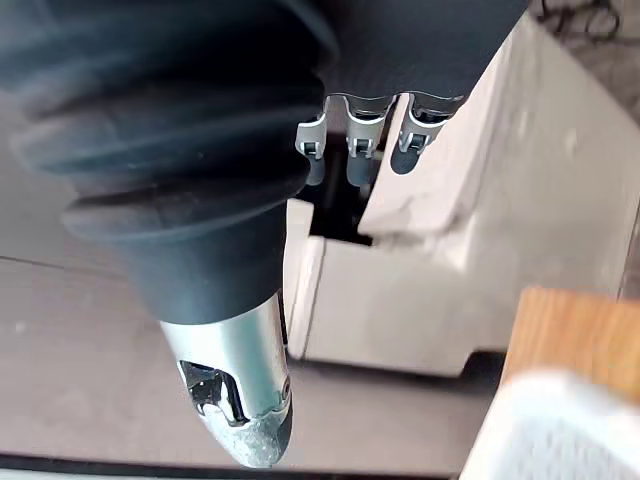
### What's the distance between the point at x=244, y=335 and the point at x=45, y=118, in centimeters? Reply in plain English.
The direct distance between the point at x=244, y=335 and the point at x=45, y=118 works out to 4.7 centimeters.

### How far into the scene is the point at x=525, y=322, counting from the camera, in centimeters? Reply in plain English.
From where the picture was taken, the point at x=525, y=322 is about 25.6 centimeters away.

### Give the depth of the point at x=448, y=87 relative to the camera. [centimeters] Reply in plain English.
The point at x=448, y=87 has a depth from the camera of 8.9 centimeters.

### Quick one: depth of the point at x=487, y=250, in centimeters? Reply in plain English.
From where the picture was taken, the point at x=487, y=250 is about 44.6 centimeters away.

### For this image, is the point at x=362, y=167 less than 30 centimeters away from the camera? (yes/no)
Yes.

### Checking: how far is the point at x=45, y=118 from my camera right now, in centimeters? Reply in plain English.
Measured from the camera, the point at x=45, y=118 is 4.0 centimeters away.

